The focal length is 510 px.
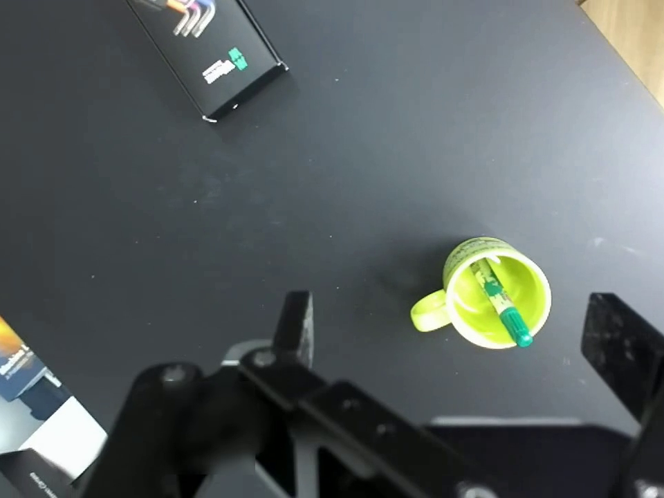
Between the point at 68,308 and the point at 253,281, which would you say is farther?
the point at 68,308

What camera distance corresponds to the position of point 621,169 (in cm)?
48.1

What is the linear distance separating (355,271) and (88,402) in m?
0.36

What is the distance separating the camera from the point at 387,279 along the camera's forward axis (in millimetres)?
536

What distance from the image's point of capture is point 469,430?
93 millimetres

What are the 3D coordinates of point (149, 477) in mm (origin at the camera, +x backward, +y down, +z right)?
(-82, 36, -29)

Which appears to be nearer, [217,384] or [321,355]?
[217,384]

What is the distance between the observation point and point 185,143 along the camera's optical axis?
54.8 centimetres

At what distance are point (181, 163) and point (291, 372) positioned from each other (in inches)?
18.98

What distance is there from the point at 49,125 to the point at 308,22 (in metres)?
0.30

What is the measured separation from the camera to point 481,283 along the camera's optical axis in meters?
0.46

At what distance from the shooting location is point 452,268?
45.2 cm

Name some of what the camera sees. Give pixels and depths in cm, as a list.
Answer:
- marker (502, 306): 43.6 cm

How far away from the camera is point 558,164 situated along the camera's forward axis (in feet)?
1.61

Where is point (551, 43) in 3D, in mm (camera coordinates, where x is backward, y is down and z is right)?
(-474, -195, 209)

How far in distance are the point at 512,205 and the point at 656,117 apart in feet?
0.51

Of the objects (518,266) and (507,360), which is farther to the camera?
(507,360)

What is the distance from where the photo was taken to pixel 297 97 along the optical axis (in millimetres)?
521
